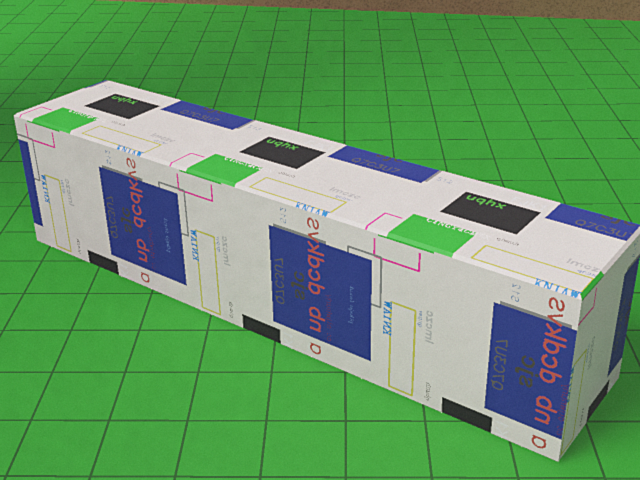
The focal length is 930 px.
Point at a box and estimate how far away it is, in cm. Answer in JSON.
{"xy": [344, 255], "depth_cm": 23.2}
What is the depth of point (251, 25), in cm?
53.9
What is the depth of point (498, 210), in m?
0.230
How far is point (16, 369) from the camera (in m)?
0.254
